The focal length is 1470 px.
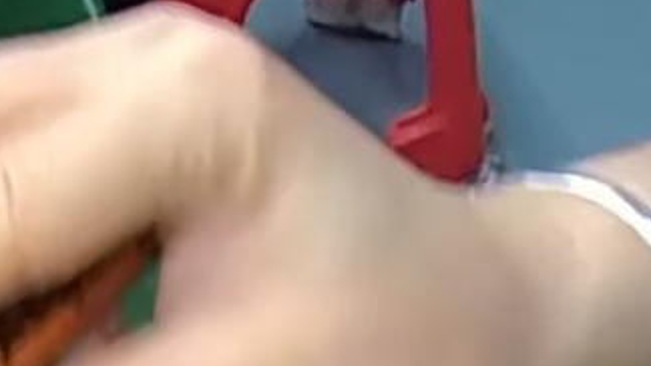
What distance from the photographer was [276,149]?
0.697 feet

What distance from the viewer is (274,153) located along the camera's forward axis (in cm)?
21.2

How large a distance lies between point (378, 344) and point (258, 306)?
0.019 metres

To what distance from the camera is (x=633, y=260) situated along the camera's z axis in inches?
10.46

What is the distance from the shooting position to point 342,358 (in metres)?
0.213

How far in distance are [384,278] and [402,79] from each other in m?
1.435

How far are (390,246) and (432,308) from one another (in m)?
0.012

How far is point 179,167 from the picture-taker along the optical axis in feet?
0.678

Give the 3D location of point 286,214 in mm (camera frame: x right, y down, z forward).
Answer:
(-6, 4, 212)

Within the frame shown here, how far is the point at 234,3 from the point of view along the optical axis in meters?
1.325

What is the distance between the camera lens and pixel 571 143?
2.000 meters

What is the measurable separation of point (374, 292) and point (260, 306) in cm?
1.8

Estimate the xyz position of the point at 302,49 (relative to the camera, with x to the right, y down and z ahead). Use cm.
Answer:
(-2.7, -15.7, 172.6)

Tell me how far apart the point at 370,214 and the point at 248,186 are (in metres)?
0.021

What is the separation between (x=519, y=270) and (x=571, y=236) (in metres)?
0.023

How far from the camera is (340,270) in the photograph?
0.215 metres

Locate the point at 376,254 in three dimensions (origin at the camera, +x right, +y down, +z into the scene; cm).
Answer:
(0.7, 1.0, 21.9)

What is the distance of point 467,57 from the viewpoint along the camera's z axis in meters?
1.472
